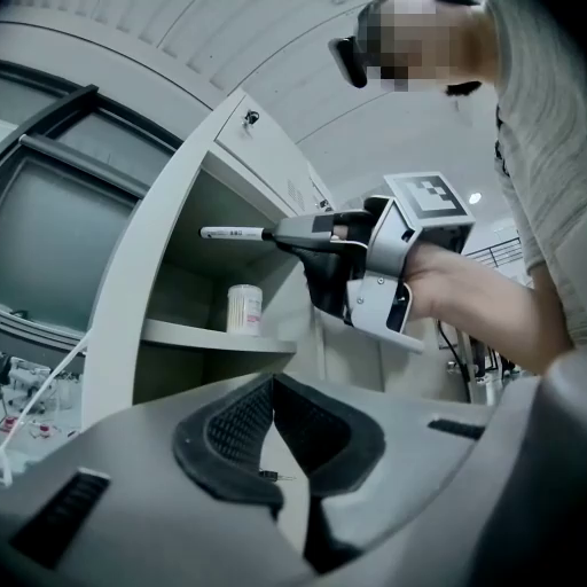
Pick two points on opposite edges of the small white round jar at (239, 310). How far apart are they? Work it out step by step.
True size ≈ 5.2 cm
Edges: (227, 310), (261, 310)
Size in pixels = 261 - 227 = 34 px
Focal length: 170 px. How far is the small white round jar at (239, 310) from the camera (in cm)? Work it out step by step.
Distance from the camera = focal length * true size / size in pixels = 170 * 5.2 / 34 = 26.0 cm
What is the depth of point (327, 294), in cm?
18.6
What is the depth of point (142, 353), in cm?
38.3
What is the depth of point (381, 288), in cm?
12.2
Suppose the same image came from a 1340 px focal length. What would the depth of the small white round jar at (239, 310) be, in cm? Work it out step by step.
Distance from the camera = focal length * true size / size in pixels = 1340 * 5.2 / 34 = 204.9 cm
